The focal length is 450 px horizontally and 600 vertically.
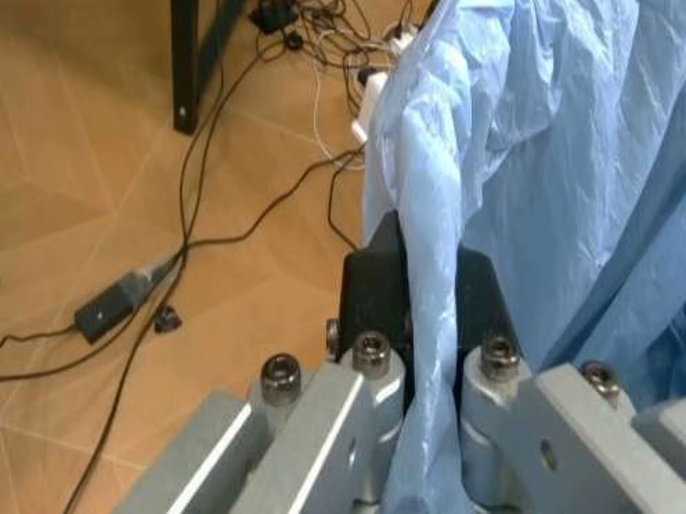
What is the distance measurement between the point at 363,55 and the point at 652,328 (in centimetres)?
157.6

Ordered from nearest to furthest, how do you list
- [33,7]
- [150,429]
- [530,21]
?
[530,21], [150,429], [33,7]

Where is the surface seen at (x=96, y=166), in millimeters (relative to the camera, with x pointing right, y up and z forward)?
(-593, 165, 1119)

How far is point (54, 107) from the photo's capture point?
46.46 inches

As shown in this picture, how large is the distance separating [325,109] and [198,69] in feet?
1.267

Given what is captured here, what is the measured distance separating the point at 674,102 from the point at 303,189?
1.131 metres

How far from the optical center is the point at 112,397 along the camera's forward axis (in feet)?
2.872

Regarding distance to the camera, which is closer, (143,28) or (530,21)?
(530,21)

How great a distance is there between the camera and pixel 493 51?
0.384 ft

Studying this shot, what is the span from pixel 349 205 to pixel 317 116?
281 millimetres

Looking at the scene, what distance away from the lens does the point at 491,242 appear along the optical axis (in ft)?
0.517

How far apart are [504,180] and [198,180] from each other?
3.664 ft

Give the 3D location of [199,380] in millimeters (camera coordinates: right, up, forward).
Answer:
(-284, -186, 925)

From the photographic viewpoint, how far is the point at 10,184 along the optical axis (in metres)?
1.044

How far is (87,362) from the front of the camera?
897 mm

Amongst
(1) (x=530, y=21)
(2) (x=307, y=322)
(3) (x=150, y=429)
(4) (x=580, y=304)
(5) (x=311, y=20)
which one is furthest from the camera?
(5) (x=311, y=20)

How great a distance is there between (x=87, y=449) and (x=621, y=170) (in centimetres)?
91.5

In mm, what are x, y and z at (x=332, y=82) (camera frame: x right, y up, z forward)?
(-30, 443, 1507)

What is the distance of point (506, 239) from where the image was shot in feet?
0.509

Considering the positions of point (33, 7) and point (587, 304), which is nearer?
point (587, 304)

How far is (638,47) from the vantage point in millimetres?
132

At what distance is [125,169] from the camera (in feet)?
3.725

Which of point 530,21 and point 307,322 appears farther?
point 307,322
